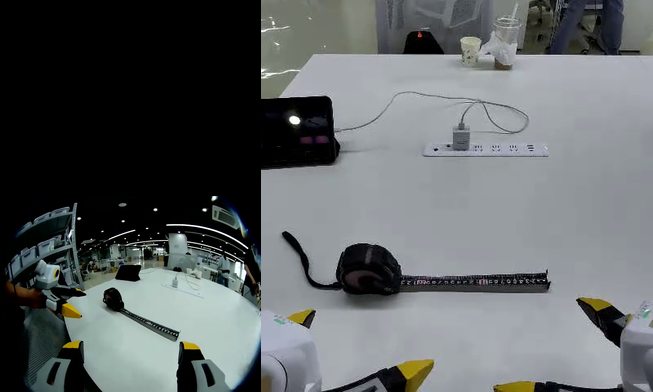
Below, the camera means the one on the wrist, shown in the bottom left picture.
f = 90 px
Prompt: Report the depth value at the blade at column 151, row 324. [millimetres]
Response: 258 mm.

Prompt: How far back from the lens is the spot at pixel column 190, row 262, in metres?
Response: 0.896 m.

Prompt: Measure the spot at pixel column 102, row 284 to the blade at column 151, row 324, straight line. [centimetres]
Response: 55.0 cm.

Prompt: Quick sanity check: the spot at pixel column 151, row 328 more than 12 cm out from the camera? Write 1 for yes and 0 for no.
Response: 1

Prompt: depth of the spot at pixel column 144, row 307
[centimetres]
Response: 35.7 cm.

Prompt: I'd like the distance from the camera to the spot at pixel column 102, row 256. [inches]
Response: 204.4 in.

